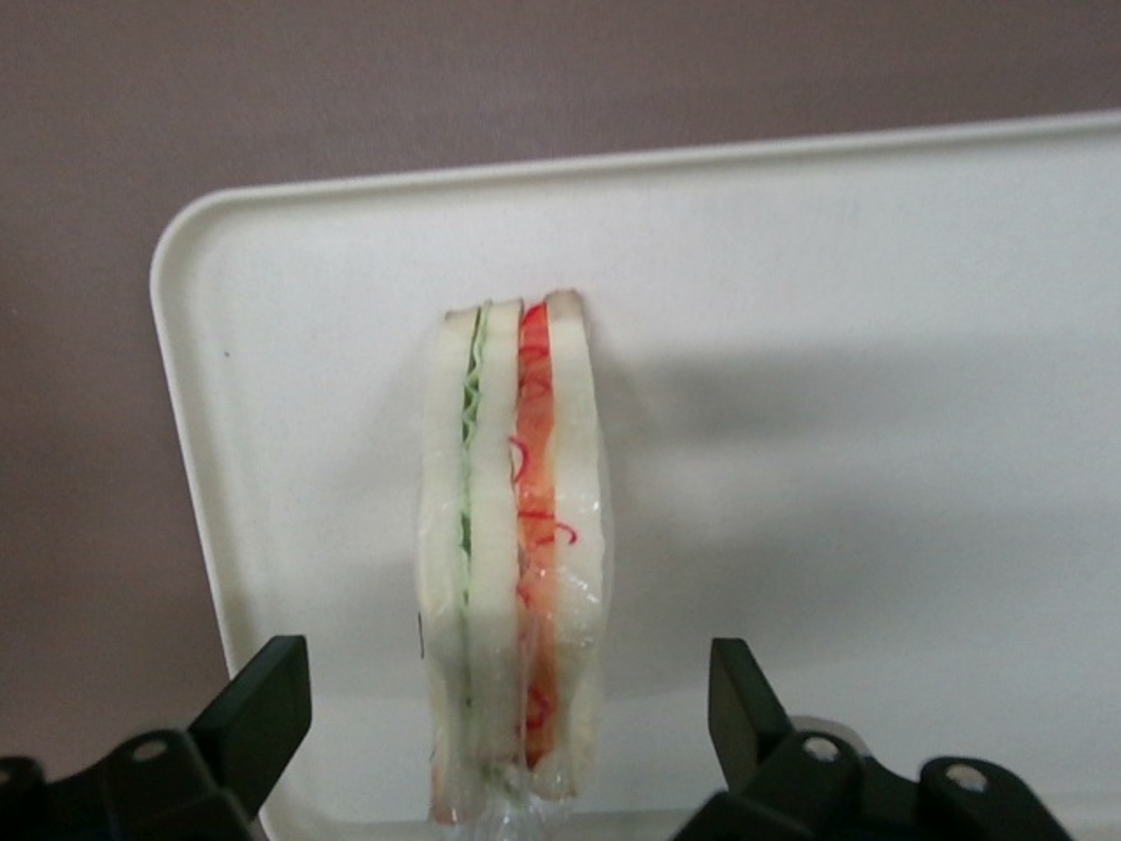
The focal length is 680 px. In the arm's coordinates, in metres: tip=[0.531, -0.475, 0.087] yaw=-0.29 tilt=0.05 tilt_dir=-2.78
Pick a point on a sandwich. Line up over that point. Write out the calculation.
Sandwich: pixel (514, 561)
Going straight down, the gripper lands at: (514, 647)
Offset right in the image: about 0.000 m
Offset up in the image: about 0.020 m
Image right, in the arm's axes = (cos(yaw), sin(yaw)) = (cos(-0.29), sin(-0.29)) = (0.958, -0.286)
Image up, in the arm's axes = (-sin(yaw), cos(yaw)) = (0.286, 0.958)
Move = offset right * image right + offset up * image up = 0.000 * (0.958, -0.286) + 0.020 * (0.286, 0.958) = (0.006, 0.019) m
Goal = tip + move = (0.531, -0.475) + (0.006, 0.019) = (0.537, -0.456) m
Distance to move = sqrt(0.006^2 + 0.019^2) = 0.01992 m
Lined up to begin with (within 0.02 m)? 0.01992 < 0.02, so yes
